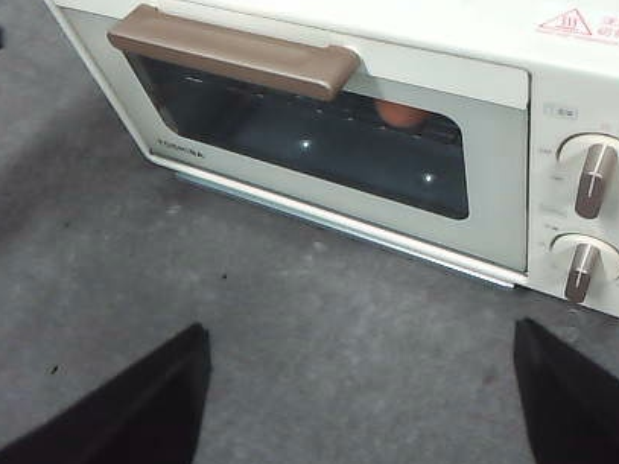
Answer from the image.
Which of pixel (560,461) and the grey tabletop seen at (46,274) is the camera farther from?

The grey tabletop seen at (46,274)

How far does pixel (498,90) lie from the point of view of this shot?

0.28 metres

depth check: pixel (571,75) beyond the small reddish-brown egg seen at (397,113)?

No

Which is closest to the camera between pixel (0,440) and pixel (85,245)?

Pixel (0,440)

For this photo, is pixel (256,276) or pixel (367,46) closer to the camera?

Pixel (367,46)

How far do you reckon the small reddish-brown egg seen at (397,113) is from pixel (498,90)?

0.08 metres

